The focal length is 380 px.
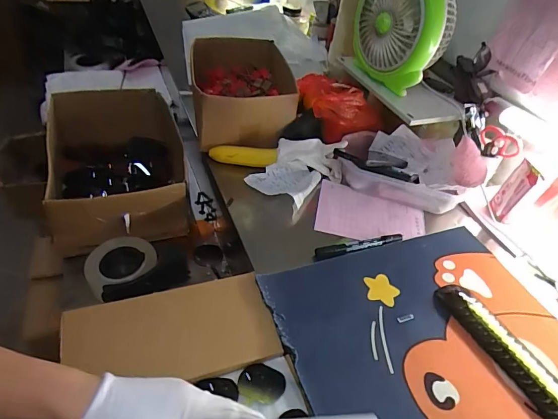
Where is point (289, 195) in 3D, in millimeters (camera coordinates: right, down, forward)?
(19, -26, 706)

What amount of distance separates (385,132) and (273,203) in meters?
0.29

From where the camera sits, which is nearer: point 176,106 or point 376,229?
point 376,229

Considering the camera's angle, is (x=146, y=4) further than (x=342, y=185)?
Yes

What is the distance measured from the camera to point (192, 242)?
833mm

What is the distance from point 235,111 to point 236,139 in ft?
0.23

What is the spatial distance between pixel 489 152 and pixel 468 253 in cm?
21.7

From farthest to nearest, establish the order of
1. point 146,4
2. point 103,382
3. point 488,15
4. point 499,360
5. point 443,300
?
point 146,4 → point 488,15 → point 443,300 → point 499,360 → point 103,382

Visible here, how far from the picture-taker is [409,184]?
72.0 cm

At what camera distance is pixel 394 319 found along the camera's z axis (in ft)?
1.86

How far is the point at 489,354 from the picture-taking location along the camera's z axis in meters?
0.54

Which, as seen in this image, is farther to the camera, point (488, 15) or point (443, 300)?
point (488, 15)

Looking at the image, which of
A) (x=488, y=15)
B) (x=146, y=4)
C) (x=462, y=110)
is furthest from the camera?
(x=146, y=4)

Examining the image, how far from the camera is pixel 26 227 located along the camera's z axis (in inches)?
45.55

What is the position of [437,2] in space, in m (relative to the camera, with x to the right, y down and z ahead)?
(0.280, -0.365, 0.674)

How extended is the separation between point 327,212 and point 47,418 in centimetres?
53.2

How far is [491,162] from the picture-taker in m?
0.78

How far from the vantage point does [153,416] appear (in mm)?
307

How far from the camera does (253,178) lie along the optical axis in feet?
2.52

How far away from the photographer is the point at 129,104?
98.0cm

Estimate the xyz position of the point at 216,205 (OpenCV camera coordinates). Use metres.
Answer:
(-0.147, -0.009, 0.905)

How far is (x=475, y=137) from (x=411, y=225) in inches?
8.66

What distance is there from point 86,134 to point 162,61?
470 mm
